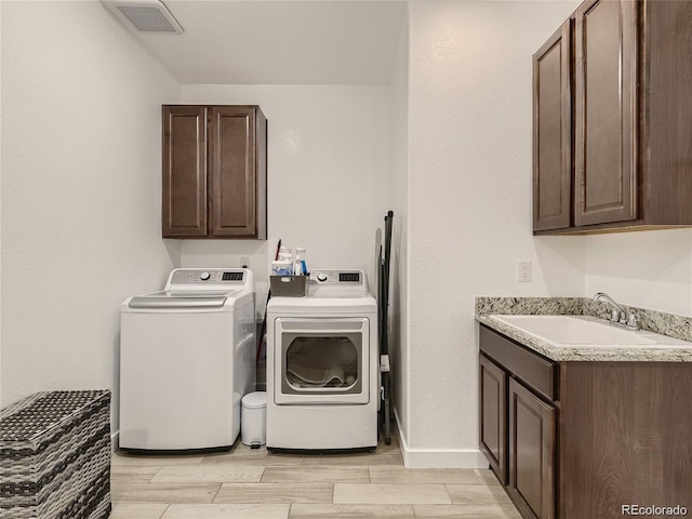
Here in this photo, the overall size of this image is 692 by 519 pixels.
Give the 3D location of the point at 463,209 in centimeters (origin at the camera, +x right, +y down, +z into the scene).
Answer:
(68, -29, 258)

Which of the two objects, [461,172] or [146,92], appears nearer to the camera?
[461,172]

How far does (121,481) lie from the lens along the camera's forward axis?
245 cm

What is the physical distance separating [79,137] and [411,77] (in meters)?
1.88

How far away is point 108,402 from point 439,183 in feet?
6.77

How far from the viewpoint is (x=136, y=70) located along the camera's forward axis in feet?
10.0

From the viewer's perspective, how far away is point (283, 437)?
109 inches

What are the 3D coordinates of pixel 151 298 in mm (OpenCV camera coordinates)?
(-1208, 246, 2771)

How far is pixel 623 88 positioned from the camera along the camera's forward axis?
1685 millimetres

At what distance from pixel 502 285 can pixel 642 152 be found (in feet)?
3.68

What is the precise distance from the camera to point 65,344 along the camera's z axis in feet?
7.57

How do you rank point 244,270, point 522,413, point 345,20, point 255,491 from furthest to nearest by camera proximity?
point 244,270 > point 345,20 > point 255,491 > point 522,413

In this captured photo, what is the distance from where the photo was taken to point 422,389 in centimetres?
260

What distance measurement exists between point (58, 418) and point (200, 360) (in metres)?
0.98

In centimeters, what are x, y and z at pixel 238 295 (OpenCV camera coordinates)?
(-74, 25, 305)

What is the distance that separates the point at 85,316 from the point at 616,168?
270 cm

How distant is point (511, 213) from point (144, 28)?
2611 millimetres

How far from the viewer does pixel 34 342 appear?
82.0 inches

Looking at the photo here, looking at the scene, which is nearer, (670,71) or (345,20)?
(670,71)

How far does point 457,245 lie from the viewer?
2.58 meters

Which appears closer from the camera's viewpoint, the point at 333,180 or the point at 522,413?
the point at 522,413

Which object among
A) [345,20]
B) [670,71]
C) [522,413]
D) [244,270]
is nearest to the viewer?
[670,71]

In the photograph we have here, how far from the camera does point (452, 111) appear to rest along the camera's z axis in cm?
258
